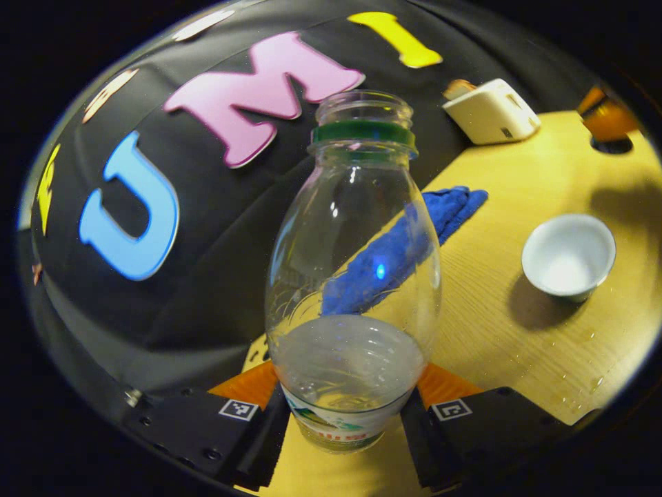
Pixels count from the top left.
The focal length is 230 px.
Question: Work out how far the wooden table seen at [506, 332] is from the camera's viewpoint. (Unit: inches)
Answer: 5.3 inches

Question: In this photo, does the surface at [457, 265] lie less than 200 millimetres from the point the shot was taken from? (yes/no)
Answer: No

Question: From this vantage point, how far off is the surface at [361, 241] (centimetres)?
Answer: 6.0 centimetres

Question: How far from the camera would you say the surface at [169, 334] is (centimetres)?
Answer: 49.3 centimetres

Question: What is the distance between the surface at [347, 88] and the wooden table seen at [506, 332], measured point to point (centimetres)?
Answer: 52.2 centimetres

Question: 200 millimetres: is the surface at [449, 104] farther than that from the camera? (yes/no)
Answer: Yes

